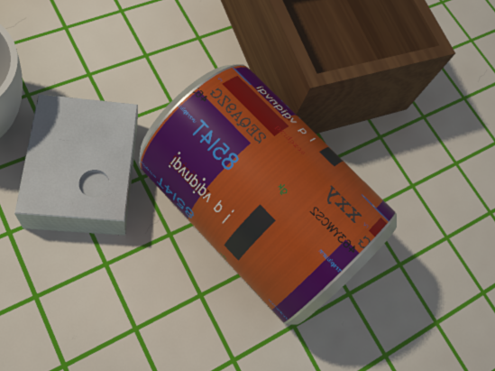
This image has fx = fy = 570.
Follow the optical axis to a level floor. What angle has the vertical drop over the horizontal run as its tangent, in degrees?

66°

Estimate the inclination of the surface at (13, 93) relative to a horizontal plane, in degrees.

86°

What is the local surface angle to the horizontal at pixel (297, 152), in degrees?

14°

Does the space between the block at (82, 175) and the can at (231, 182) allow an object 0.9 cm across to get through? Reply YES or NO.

NO

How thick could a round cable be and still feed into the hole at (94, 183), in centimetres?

1.5 cm

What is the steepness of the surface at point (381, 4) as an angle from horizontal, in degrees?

90°

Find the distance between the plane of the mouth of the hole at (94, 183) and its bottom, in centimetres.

0.3 cm

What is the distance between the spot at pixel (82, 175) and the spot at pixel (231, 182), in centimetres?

8.2 cm

